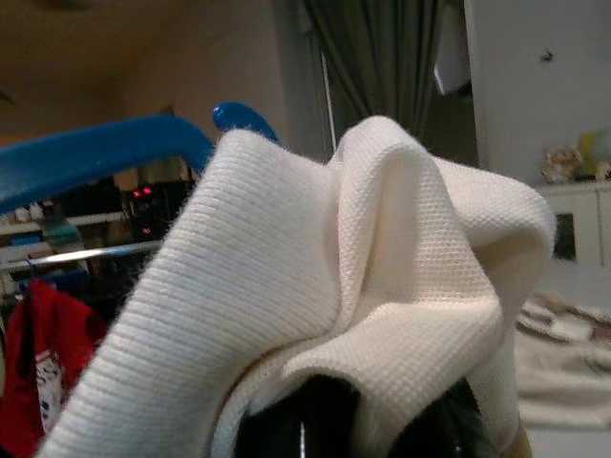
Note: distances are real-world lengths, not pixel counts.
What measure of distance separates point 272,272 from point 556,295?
2.016 ft

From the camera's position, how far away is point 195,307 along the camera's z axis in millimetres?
57

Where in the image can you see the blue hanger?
(105, 158)

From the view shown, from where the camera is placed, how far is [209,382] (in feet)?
0.197

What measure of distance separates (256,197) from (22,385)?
1053 millimetres

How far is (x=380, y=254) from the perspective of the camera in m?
0.069

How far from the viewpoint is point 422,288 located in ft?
0.215

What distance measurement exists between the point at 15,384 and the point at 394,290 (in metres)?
1.059

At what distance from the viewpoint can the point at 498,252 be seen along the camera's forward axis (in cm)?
7.8

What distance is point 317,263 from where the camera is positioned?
64mm

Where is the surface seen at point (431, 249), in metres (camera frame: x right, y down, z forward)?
(0.021, 0.004, 0.065)

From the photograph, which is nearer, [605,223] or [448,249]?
[448,249]

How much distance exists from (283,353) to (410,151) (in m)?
0.040

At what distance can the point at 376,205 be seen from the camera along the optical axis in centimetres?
6.7

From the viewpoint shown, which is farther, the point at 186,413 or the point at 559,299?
the point at 559,299

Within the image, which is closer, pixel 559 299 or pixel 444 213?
pixel 444 213

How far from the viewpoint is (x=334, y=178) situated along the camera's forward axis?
0.072 metres

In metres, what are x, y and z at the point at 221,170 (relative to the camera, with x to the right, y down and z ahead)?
(-0.013, -0.008, 0.058)
